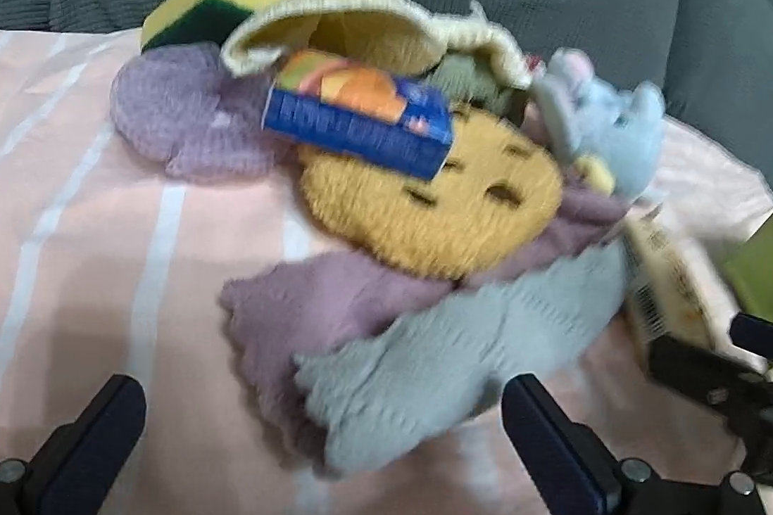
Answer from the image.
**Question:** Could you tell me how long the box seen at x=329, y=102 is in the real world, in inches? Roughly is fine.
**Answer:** 3 inches.

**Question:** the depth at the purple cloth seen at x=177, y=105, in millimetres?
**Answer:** 169 millimetres.

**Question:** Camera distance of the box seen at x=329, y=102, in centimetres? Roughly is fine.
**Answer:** 15 centimetres.

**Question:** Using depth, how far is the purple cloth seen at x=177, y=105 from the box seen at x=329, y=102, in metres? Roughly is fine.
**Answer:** 0.07 metres.

